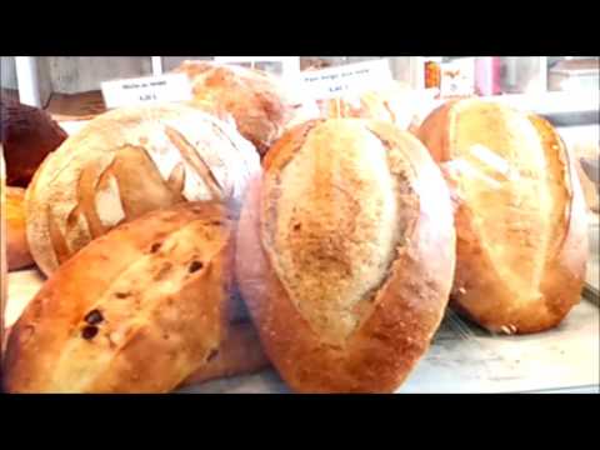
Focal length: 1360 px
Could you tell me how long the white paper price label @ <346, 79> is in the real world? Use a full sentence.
The longest measurement of the white paper price label @ <346, 79> is around 0.10m.
